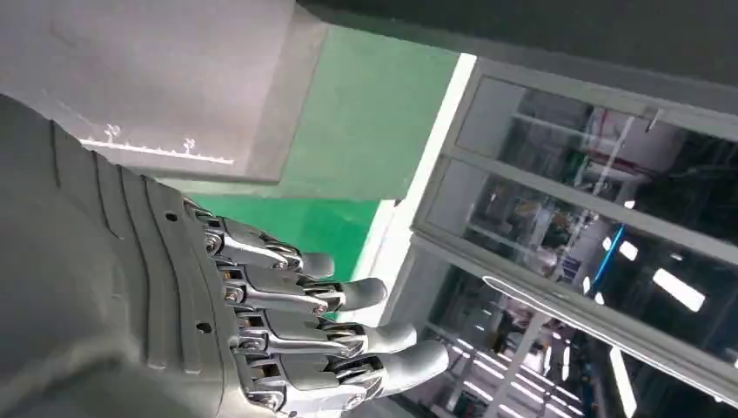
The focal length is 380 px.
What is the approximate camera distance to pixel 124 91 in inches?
8.44

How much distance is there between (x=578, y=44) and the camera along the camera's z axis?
0.192 meters

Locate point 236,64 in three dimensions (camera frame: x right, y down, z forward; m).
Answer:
(-0.094, -0.104, 0.266)

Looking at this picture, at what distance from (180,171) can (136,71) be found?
0.073m

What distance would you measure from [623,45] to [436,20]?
0.102m

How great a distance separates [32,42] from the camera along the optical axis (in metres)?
0.175

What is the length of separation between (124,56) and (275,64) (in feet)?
0.364

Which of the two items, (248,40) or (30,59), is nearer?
(30,59)

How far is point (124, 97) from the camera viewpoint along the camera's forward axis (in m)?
0.216

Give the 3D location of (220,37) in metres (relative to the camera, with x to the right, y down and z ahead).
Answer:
(-0.099, -0.116, 0.248)

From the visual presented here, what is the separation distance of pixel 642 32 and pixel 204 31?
245 millimetres

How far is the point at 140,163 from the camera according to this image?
0.239 metres

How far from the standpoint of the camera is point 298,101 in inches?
12.95

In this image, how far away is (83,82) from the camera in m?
0.196

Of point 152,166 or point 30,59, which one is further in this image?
point 152,166

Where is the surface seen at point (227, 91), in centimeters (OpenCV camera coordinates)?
(-10.2, -8.6, 26.9)

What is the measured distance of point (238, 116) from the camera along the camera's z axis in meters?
0.285

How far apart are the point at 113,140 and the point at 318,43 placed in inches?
7.03

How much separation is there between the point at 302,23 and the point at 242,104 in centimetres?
8.3

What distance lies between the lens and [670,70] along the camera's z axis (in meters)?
0.174
